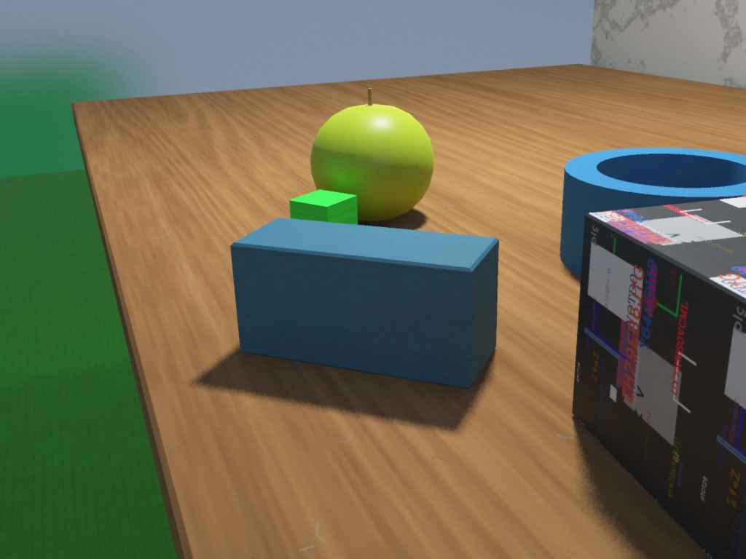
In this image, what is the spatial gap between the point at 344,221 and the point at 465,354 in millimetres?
180

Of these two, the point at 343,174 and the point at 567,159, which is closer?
the point at 343,174

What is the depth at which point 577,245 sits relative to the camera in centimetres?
40.7

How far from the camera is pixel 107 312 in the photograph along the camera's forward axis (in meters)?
2.494

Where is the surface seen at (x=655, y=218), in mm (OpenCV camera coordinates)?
(86, -19, 248)

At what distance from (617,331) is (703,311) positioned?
44 millimetres

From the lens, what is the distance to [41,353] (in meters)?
2.234

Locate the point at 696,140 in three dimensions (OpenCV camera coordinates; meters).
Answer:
(0.281, -0.121, 0.711)

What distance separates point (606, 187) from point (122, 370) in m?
1.917

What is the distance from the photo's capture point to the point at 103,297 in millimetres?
2615

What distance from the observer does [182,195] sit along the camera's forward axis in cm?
58.4

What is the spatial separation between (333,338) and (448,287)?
0.054 metres

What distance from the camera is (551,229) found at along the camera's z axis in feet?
1.583

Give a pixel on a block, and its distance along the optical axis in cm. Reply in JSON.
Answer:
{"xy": [368, 298], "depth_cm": 30.4}

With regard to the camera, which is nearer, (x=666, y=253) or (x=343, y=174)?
(x=666, y=253)

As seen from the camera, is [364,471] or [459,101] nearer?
[364,471]

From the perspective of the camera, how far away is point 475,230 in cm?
48.5

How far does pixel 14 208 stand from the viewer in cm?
367.9
